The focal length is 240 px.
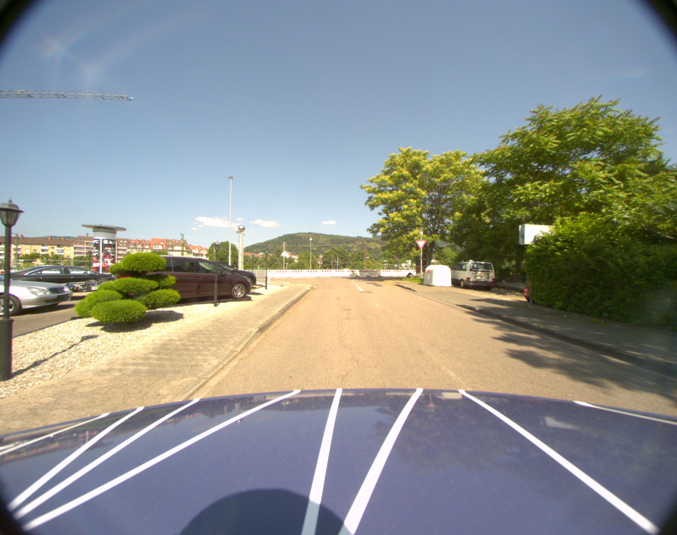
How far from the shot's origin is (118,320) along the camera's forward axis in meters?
4.67

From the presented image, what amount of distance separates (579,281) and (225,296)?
37.5ft

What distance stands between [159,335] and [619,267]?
35.8 ft

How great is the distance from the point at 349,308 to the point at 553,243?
24.4 feet

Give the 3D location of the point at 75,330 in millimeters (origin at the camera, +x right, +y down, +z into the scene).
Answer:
(-6150, 1398, 5523)

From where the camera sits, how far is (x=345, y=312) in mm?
8746

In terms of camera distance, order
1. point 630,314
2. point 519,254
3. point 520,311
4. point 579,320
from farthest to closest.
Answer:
1. point 519,254
2. point 520,311
3. point 579,320
4. point 630,314

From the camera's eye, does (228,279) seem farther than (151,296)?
Yes

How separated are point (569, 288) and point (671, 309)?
2.17 meters

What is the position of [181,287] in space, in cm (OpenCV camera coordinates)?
(-520, 56, 782)

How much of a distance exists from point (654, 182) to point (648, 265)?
1008cm

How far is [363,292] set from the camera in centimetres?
1485

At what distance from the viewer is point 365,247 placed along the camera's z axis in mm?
69745

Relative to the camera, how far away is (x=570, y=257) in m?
6.88

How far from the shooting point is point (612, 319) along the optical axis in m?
6.01

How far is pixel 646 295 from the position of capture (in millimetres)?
5283

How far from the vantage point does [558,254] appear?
7336 mm

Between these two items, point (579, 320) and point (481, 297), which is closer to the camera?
point (579, 320)

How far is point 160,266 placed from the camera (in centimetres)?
549

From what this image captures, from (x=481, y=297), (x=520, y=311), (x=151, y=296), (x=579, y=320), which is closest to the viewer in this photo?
(x=151, y=296)

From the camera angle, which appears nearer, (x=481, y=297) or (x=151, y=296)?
(x=151, y=296)

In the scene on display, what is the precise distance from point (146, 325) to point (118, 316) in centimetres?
128

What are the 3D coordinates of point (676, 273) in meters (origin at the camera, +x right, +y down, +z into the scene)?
(6.88, 0.07, 4.86)
